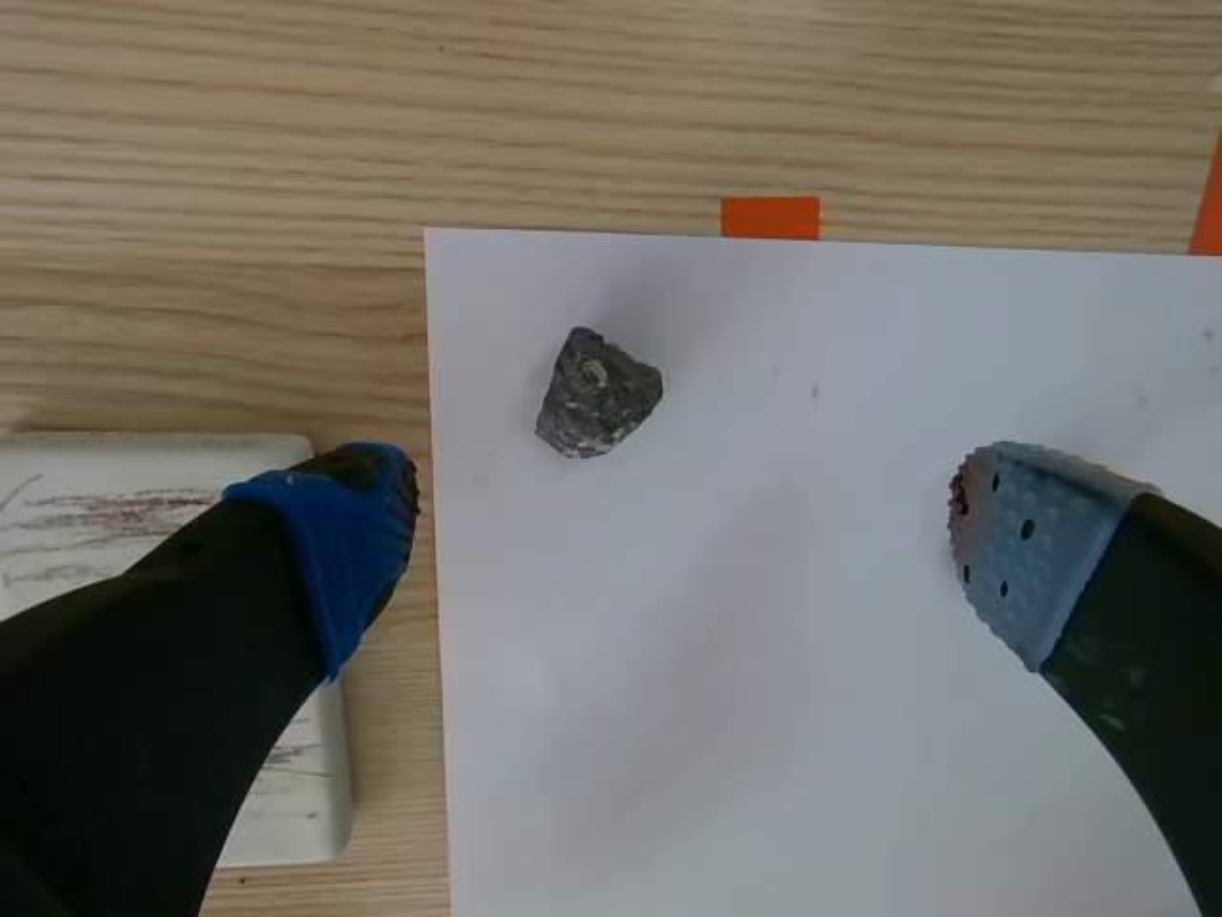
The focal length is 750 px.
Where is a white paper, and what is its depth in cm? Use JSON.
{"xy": [732, 696], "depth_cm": 18.5}
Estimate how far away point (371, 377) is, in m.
0.15
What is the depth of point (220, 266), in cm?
14.3
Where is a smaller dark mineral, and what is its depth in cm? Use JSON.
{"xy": [604, 392], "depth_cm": 13.7}
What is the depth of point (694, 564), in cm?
17.2
